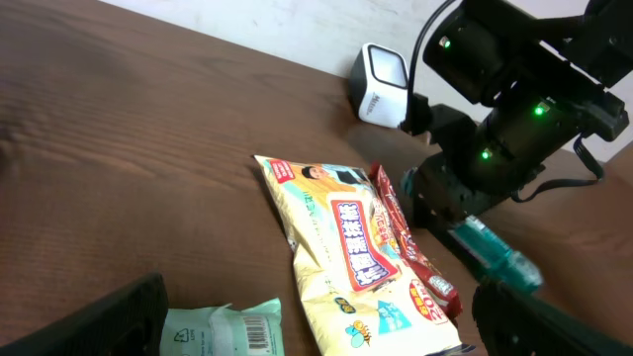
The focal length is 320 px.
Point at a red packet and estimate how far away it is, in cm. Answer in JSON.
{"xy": [440, 288], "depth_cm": 27.8}
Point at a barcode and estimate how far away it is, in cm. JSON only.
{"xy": [258, 336], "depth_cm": 20.2}
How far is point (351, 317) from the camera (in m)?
0.22
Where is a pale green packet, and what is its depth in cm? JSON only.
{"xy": [216, 331], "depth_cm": 19.2}
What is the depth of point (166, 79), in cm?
39.3
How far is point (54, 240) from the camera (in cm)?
21.6
